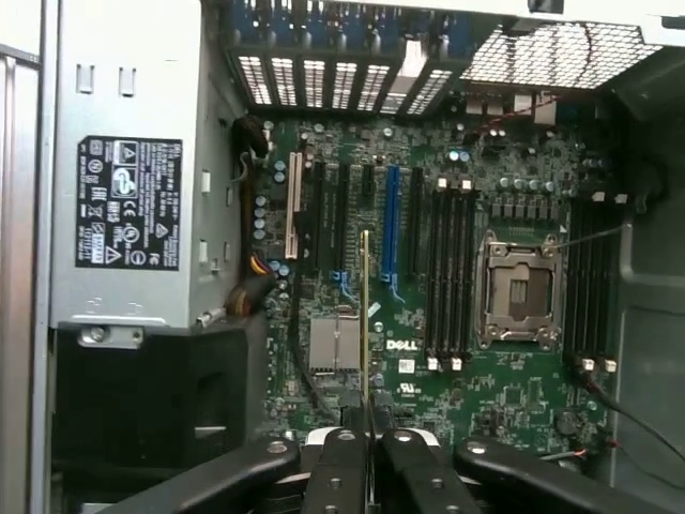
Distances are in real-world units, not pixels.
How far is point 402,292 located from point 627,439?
0.751ft

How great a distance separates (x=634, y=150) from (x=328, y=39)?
11.37 inches

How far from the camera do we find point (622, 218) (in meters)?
0.372

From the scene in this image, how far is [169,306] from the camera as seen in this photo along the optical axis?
208 mm

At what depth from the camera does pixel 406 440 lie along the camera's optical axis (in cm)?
10.2

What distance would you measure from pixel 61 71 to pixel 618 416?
47.2cm

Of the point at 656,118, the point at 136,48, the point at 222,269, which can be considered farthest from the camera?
the point at 656,118

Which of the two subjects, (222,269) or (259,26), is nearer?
(259,26)

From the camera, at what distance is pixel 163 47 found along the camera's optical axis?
0.670 feet

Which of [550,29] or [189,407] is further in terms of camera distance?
[550,29]

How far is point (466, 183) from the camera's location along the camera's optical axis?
1.130ft

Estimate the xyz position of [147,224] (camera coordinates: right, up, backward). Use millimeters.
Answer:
(-95, 19, -206)

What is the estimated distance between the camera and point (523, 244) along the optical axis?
0.365 meters

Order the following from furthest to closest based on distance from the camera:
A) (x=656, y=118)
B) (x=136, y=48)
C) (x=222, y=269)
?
(x=656, y=118) → (x=222, y=269) → (x=136, y=48)

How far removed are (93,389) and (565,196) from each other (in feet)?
1.240

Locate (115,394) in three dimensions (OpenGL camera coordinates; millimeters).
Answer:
(-110, -65, -204)

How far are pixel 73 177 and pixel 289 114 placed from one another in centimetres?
19.4

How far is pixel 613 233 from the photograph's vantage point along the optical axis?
0.372 m

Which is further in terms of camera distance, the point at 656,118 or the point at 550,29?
the point at 656,118

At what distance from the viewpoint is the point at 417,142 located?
361mm

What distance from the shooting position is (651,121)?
0.339 m

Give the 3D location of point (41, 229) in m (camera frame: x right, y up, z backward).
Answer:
(-0.144, 0.016, -0.200)

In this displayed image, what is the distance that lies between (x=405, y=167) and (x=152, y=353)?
24.8cm
